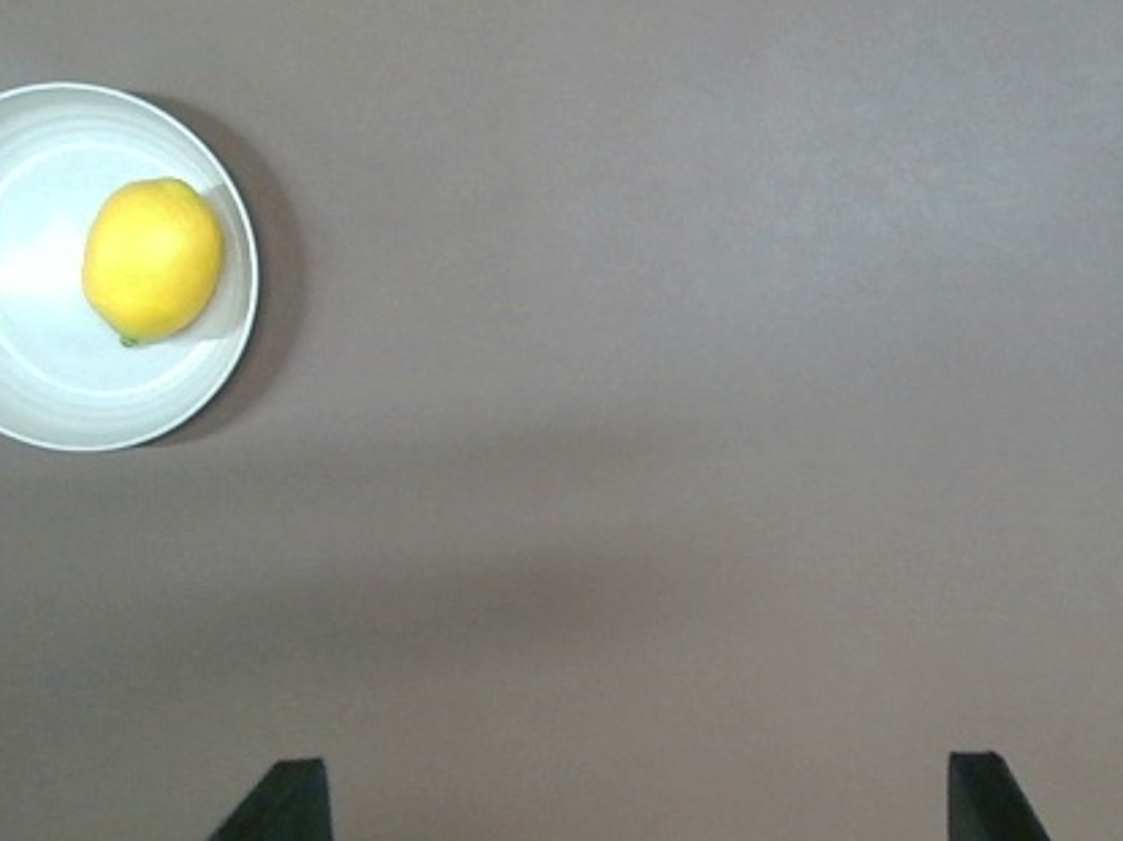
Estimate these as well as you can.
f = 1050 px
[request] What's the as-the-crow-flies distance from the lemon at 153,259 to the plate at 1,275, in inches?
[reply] 5.0 inches
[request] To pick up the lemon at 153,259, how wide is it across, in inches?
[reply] 3.1 inches
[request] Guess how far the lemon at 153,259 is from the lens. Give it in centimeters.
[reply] 52.8 centimeters
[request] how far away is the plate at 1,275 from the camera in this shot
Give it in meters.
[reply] 0.581 meters
